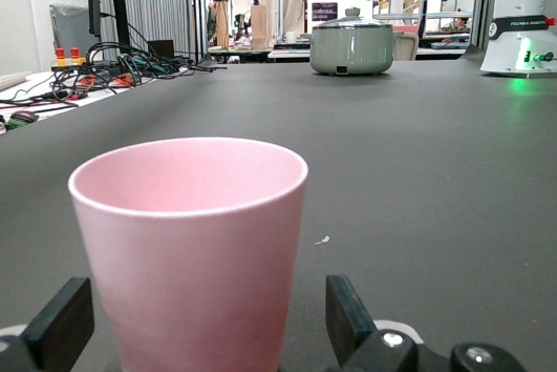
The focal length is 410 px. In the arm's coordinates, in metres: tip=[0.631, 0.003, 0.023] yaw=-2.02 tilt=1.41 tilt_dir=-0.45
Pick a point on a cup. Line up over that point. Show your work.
Cup: pixel (188, 222)
Going straight down, the gripper lands at: (214, 341)
Gap right in the image ≈ 0.001 m
Gap up in the image ≈ -0.056 m, after correcting for the viewing angle (in raw pixels, the point is above the landing spot)
Image right, in the arm's axes = (cos(yaw), sin(yaw)) = (cos(-2.02), sin(-2.02)) = (-0.434, -0.901)
Image up, in the arm's axes = (-sin(yaw), cos(yaw)) = (0.901, -0.434)
Move = gap right * image right + gap up * image up = 0.001 * (-0.434, -0.901) + (-0.056) * (0.901, -0.434) = (-0.051, 0.023) m
Target = tip + move = (0.631, 0.003) + (-0.051, 0.023) = (0.580, 0.026) m
Length of the move = sqrt((-0.051)^2 + 0.023^2) = 0.056 m
Lined up already (within 0.02 m)? 0.056 >= 0.02, so no
